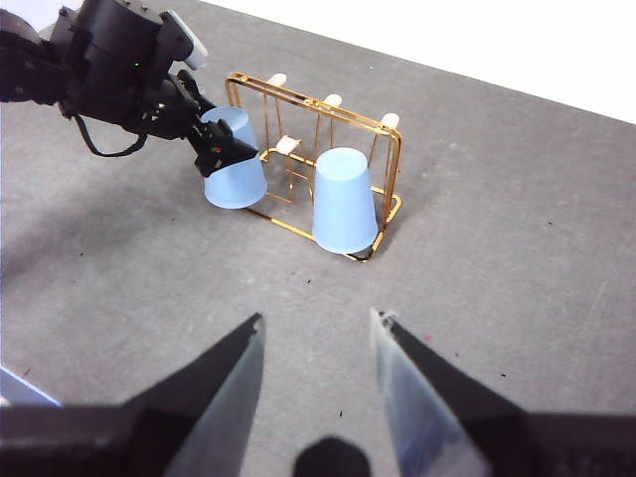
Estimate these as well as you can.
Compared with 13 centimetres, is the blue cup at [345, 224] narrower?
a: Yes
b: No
a
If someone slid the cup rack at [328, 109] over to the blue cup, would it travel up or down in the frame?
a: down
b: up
a
